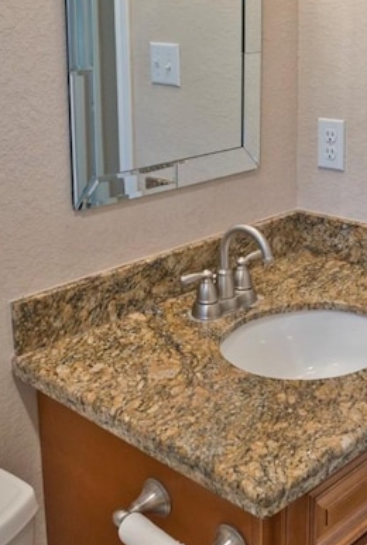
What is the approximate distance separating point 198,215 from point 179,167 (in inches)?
4.9

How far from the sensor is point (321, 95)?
1.81 m

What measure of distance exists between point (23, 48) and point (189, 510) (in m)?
0.76

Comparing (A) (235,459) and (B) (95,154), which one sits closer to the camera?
(A) (235,459)

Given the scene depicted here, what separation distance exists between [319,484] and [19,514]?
429 millimetres

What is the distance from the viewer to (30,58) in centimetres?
129

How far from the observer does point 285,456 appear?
1110mm

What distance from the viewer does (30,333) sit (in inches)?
55.2

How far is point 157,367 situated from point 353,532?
39 cm

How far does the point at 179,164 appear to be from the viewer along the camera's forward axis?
160cm

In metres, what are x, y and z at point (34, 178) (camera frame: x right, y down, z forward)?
(-0.26, -0.16, 1.35)

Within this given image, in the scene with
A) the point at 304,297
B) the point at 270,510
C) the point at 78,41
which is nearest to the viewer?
the point at 270,510

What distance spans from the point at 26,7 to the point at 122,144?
0.32 metres

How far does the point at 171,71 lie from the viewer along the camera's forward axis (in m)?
1.55

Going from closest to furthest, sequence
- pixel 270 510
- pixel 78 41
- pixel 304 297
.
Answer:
pixel 270 510 < pixel 78 41 < pixel 304 297

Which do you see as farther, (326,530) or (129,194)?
(129,194)

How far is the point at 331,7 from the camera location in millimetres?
1727

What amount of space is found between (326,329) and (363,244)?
28 cm

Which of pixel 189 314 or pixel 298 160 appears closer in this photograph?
pixel 189 314

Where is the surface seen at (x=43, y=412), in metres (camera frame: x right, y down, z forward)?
(-0.25, 0.24, 1.46)

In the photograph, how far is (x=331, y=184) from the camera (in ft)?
6.08

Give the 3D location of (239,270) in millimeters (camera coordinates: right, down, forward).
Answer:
(111, -8, 1614)

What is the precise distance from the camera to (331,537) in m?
1.24
